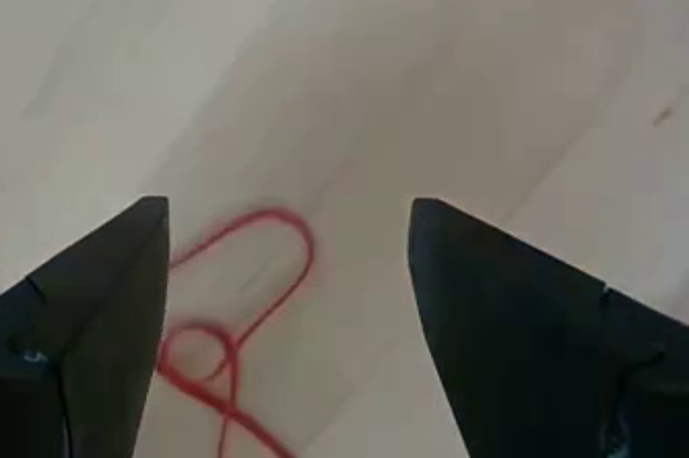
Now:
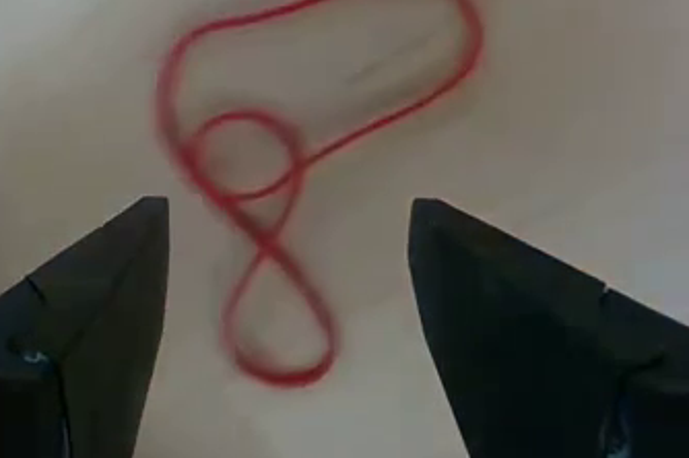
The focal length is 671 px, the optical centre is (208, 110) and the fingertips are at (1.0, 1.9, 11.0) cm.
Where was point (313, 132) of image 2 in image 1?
[233, 326]
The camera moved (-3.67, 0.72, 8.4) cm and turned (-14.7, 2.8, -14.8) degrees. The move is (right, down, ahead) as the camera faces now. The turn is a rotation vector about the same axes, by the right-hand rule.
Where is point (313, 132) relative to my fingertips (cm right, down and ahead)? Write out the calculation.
Same point in image 1: (233, 326)
Lens distortion: small
Corrected for the turn = (233, 326) rotated by (14.7, -2.8, 14.8) degrees = (168, 144)
Disparity in x = 168 − 313 = -145 px
Pixels from centre = 168 − 208 = -40 px
Depth = (focal length × move right − pixels from centre × move ahead) / disparity = (671 × (-3.67) − (-40) × 8.4) / (-145) = (-2462.57 − (-336)) / (-145) = -2126.57 / (-145) = 14.7 cm
Right of the camera = (x − centre x) × depth / focal length = (313 − 208) × 14.7 / 671 = 2.3 cm
Down from the camera = (y − centre y) × depth / focal length = (132 − 110) × 14.7 / 671 = 0.5 cm
From the fingertips = (right, down, depth) − fingertips = (2.3, 0.5, 14.7) − (1.0, 1.9, 11.0) = (1.3, -1.4, 3.7) cm
If I closed now, would that point be between the fingertips? no
